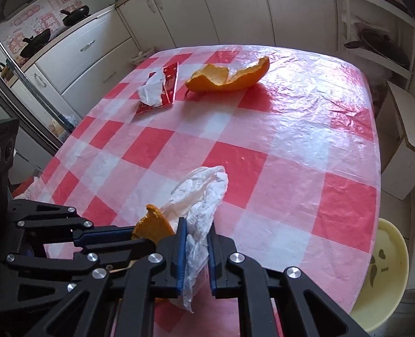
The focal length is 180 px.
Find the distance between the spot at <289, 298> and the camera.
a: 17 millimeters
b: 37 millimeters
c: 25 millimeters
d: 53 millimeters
d
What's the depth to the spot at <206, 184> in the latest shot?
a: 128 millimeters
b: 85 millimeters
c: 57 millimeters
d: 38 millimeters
a
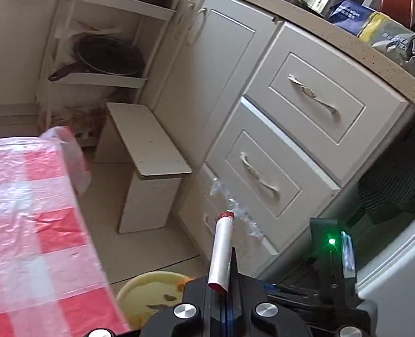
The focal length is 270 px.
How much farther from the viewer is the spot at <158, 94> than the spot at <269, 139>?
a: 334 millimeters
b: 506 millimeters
a
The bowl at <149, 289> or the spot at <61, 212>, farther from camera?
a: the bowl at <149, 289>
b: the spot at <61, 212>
a
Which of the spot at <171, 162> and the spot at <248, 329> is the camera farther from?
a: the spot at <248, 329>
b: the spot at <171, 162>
b
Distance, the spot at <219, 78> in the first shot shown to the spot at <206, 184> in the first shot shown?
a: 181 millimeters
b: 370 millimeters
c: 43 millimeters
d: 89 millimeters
a
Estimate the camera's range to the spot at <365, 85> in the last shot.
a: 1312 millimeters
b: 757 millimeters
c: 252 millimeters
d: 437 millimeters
d
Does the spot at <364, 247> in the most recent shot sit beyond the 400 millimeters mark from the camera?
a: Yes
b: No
a
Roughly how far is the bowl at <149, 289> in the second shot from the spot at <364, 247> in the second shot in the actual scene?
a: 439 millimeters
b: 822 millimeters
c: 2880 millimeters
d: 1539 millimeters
b
